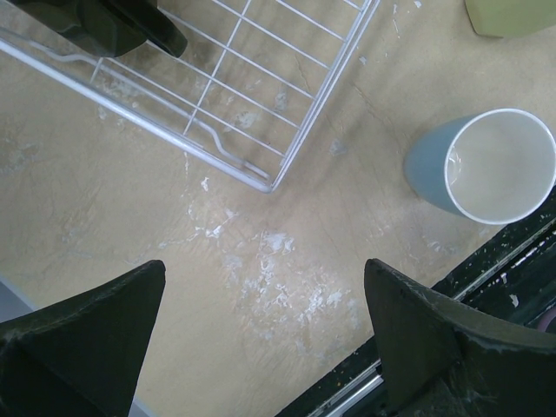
Is the x-value of the black mug located at [107, 28] larger than that of the light blue cup located at [499, 151] in the image?
=> No.
Which side of the frame, left or right, is free of the black mug located at [107, 28]?
=> Right.
Scanning the photo from top to bottom, do you reach the light blue cup located at [499, 151] before the black mug located at [107, 28]?
=> No.
